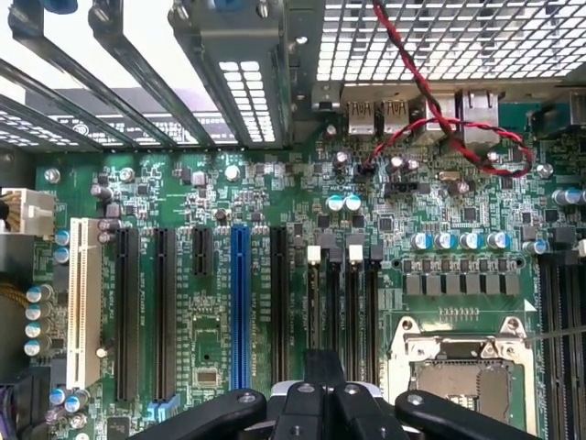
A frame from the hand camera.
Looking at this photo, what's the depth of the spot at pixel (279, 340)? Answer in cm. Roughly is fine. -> 18
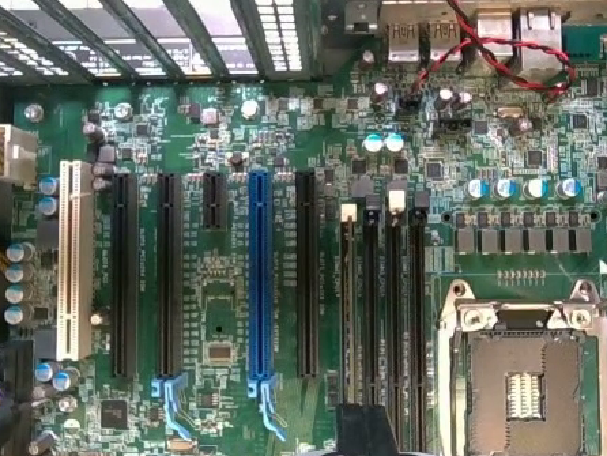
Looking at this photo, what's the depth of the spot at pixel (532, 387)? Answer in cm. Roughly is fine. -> 23
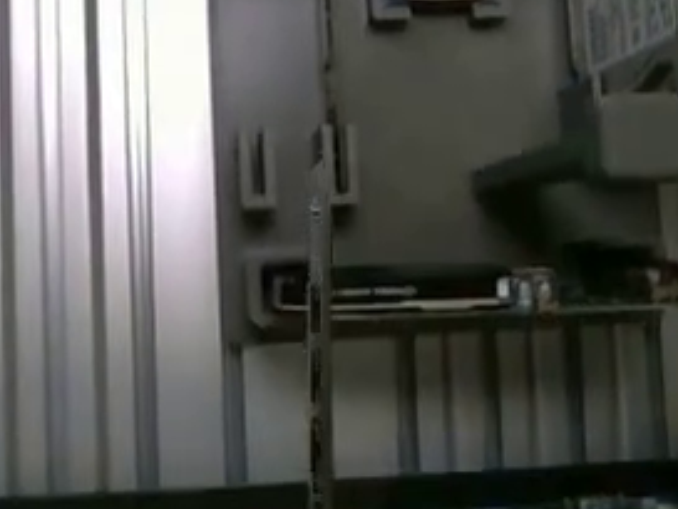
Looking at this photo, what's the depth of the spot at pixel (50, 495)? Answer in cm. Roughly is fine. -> 41
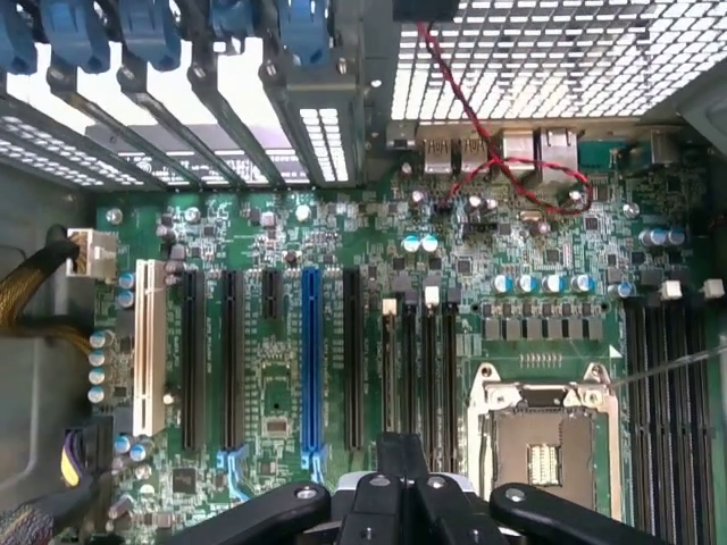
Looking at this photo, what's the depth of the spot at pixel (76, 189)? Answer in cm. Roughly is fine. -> 23
